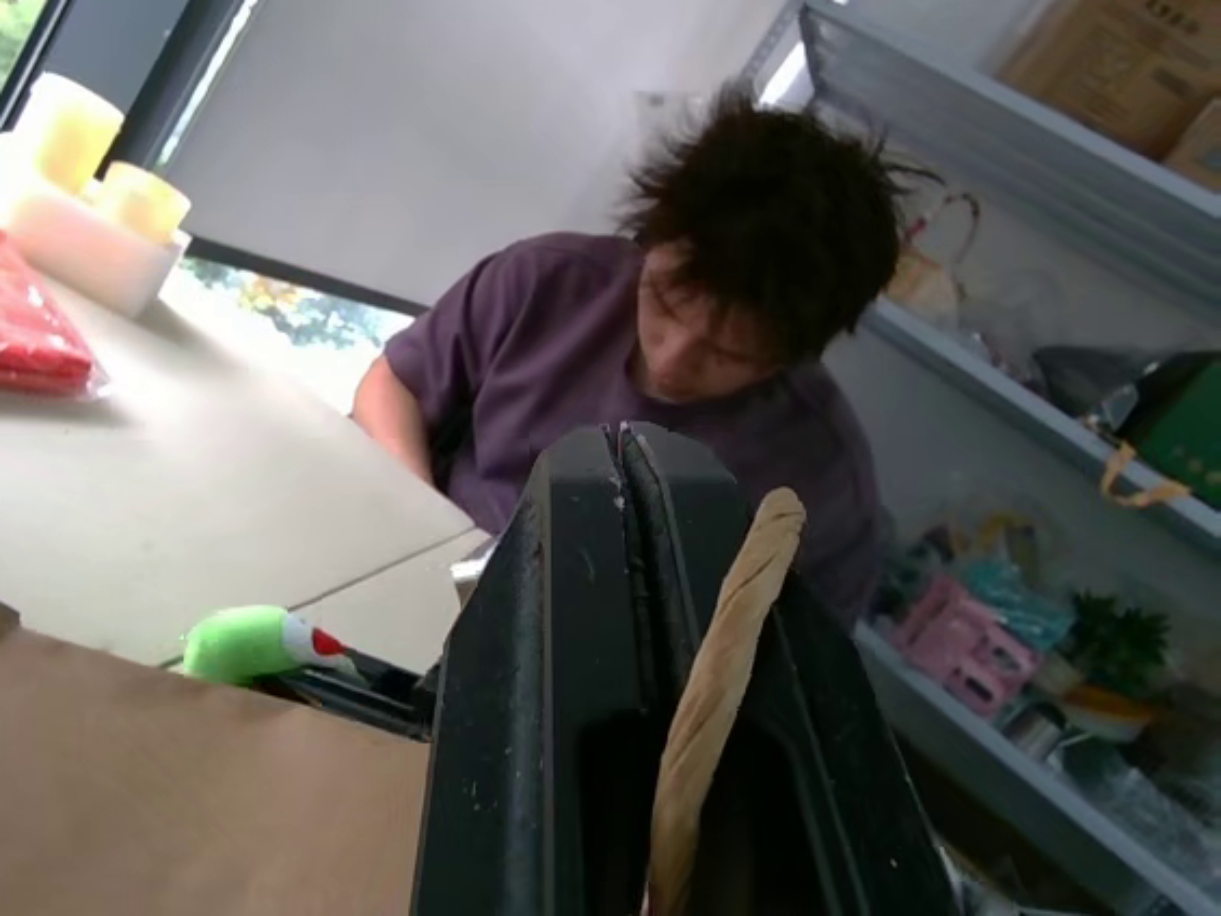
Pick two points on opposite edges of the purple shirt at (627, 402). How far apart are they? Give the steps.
True size ≈ 54.0 cm
Opposite edges: (389, 342), (871, 465)
Size in the image = √((871 - 389)² + (465 - 342)²) = 497 px
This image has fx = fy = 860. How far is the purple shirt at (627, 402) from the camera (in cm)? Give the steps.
Depth = focal length × true size / size in the image = 860 × 54.0 / 497 = 93.4 cm
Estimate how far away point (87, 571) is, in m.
0.365
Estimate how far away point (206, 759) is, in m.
0.201
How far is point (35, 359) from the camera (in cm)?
44.7
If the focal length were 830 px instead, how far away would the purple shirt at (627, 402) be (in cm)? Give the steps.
Depth = focal length × true size / size in the image = 830 × 54.0 / 497 = 90.2 cm
